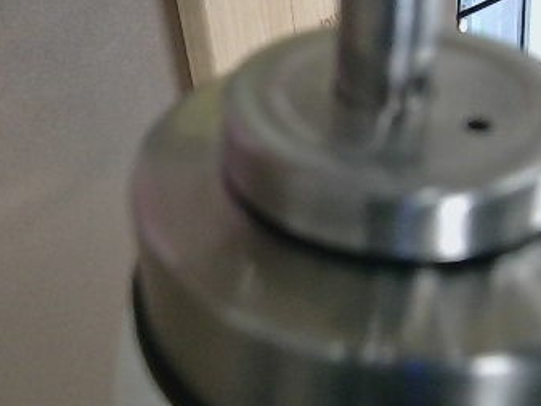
Q1. From where this photo was taken, how far away is the spot at (73, 247)?
A1. 12.5 inches

Q2. Need depth of the spot at (100, 161) from the camera.
A2. 12.5 inches

Q3. how far the spot at (162, 296) from the spot at (501, 323)
A3. 2.8 inches

Q4. What is the depth value of the spot at (341, 47)?
A4. 6.1 inches

